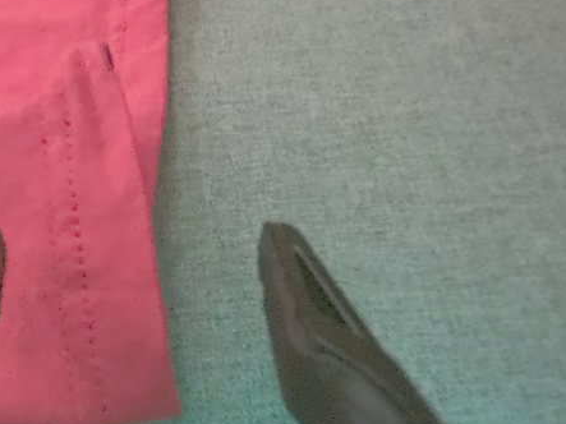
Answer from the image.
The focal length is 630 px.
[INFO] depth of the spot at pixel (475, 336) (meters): 0.138
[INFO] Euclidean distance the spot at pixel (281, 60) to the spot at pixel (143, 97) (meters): 0.041
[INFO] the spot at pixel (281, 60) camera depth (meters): 0.173
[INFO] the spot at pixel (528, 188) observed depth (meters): 0.158
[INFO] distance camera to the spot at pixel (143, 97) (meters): 0.153
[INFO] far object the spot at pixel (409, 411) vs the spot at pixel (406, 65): spot at pixel (406, 65)
